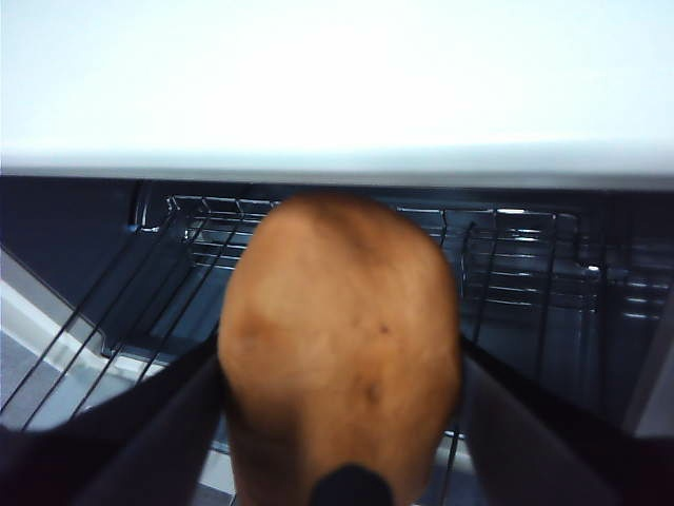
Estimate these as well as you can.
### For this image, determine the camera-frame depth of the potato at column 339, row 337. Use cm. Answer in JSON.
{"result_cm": 9.5}

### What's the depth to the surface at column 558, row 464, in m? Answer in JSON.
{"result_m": 0.081}

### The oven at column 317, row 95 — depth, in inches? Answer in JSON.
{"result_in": 3.2}

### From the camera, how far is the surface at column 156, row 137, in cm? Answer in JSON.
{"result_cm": 8.9}

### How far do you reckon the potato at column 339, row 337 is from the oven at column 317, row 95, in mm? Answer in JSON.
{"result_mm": 46}

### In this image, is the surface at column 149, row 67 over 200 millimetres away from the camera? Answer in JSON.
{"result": false}

